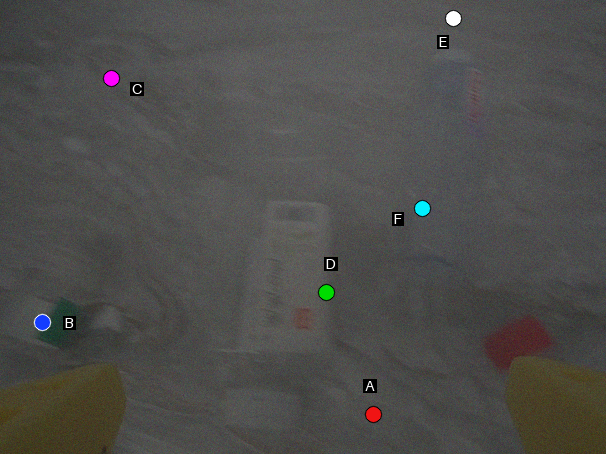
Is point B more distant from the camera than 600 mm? no
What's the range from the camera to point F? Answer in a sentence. Seen from the camera, point F lies at a depth of 237 mm.
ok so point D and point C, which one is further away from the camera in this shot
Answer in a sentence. When point D and point C are compared by camera distance, the farther is point C.
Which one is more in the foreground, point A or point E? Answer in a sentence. Between point A and point E, the lens is nearest to point A.
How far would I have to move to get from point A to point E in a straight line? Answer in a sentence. The distance from point A to point E is 360 mm.
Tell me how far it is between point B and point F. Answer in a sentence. The actual distance between point B and point F is close to 236 mm.
